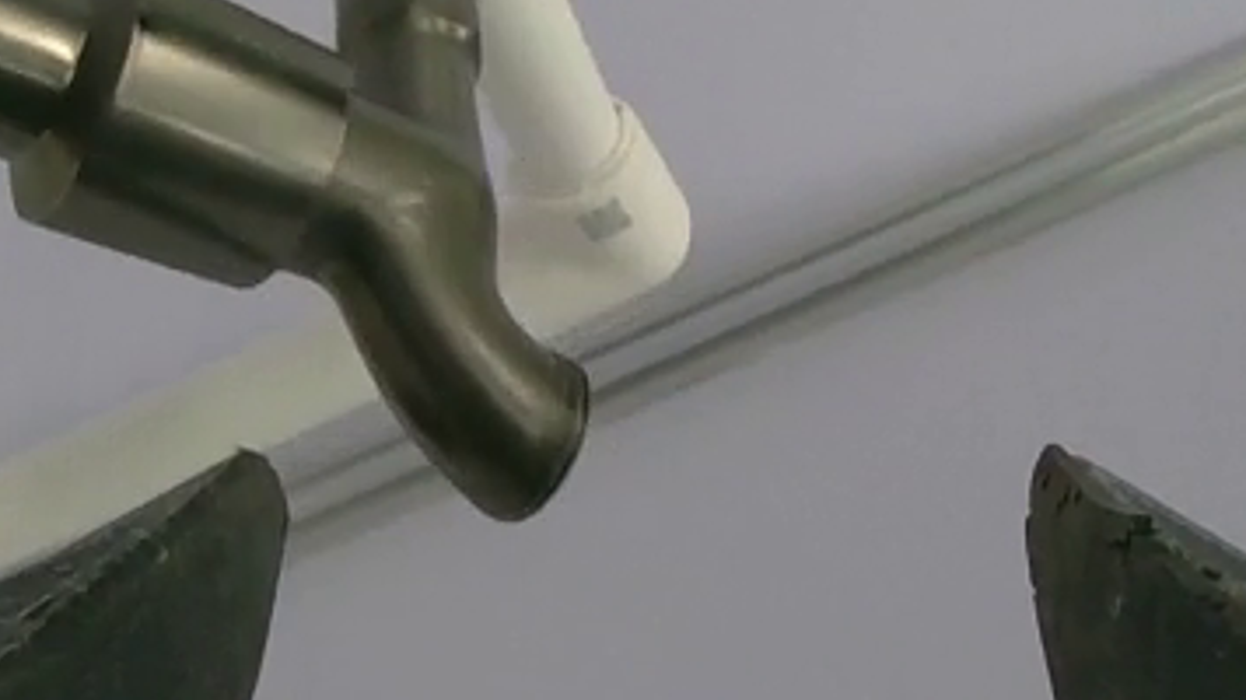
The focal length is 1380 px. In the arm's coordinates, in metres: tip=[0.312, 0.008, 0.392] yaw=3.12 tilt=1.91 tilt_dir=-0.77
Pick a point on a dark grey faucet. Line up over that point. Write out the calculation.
Dark grey faucet: pixel (173, 131)
Going straight down, the gripper lands at: (555, 542)
Error right in the picture ≈ -0.055 m
Error up in the picture ≈ -0.011 m, ignoring height (the point only appears above the landing spot because of the viewpoint)
Picture right, in the arm's axes = (cos(yaw), sin(yaw)) = (cos(3.12), sin(3.12)) = (-1.000, 0.022)
Picture up, in the arm's axes = (-sin(yaw), cos(yaw)) = (-0.022, -1.000)
Move = error right × picture right + error up × picture up = -0.055 × (-1.000, 0.022) + (-0.011) × (-0.022, -1.000) = (0.055, 0.010) m
Target = tip + move = (0.312, 0.008) + (0.055, 0.010) = (0.367, 0.018) m
Distance to move = √(0.055² + 0.010²) = 0.056 m
Lined up before the move (within 0.02 m)? 0.056 ≥ 0.02, so no
